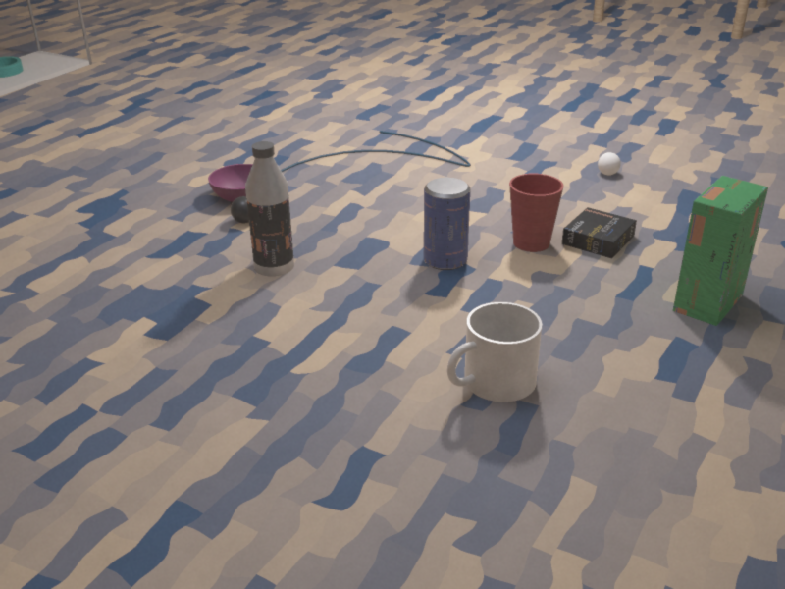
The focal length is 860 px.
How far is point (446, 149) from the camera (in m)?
1.649
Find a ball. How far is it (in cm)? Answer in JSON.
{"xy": [239, 209], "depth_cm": 137.5}
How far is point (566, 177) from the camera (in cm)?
154.4
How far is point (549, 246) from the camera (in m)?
1.323
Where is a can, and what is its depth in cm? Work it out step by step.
Position in the image: (446, 223)
Edges: (446, 269), (447, 178)
Apparent size = √((447 - 446)² + (269 - 178)²) = 91 px
Physical size ≈ 13.2 cm
Depth = focal length × physical size / apparent size = 860 × 13.2 / 91 = 124.7 cm
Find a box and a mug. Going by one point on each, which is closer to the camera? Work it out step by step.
Box: at (719, 248), depth ≈ 108.6 cm
Mug: at (499, 360), depth ≈ 97.6 cm
Compare the depths: 97.6 < 108.6
Closer to the camera: mug
